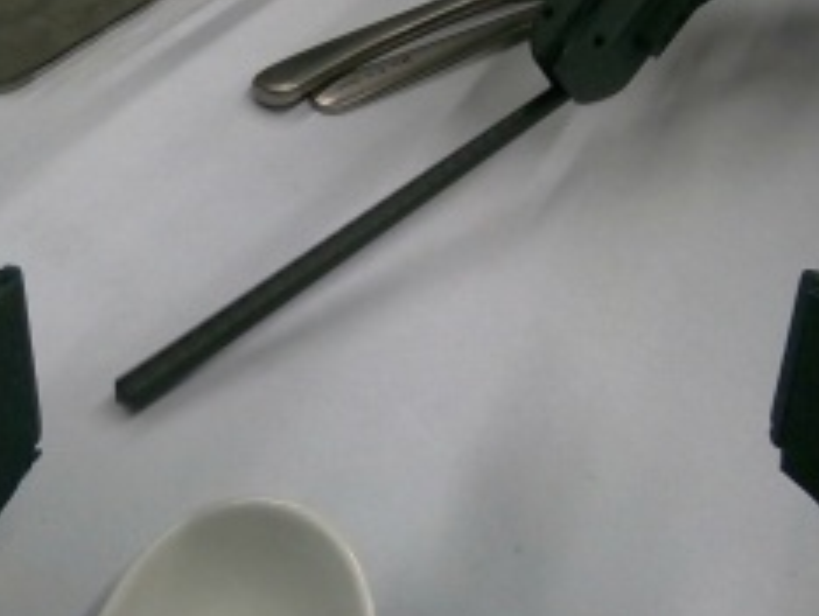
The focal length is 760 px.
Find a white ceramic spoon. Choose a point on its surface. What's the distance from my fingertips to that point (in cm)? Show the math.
Where the fingertips would meet: at (405, 288), depth ≈ 11.2 cm
White ceramic spoon: at (232, 593), depth ≈ 12.1 cm
Ahead = object depth − fingertip depth = 12.1 − 11.2 = 0.9 cm
Right of the fingertips ≈ -2.7 cm
Down from the fingertips ≈ 4.9 cm
Straight-line distance = √(ahead² + right² + down²) = √(0.9² + (-2.7)² + 4.9²) = 5.7 cm
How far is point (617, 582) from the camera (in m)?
0.14
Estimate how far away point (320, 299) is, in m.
0.18
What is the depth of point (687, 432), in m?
0.17
